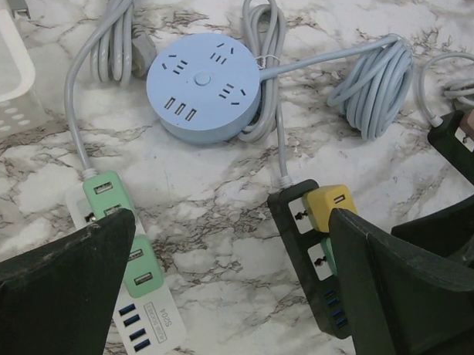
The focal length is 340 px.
Would 'it's to the left of the round blue socket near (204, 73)' be a correct hint for locating the yellow plug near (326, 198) in this photo? No.
From the camera's view, which of right or left makes the statement 'the yellow plug lies to the ___ of the round blue socket' untrue? Left.
If a loop walks image rows from top to bottom, which of the round blue socket or the yellow plug does it hit last? The yellow plug.
If this picture were rotated 90 degrees clockwise, which of the yellow plug or the round blue socket would be further left? The yellow plug.
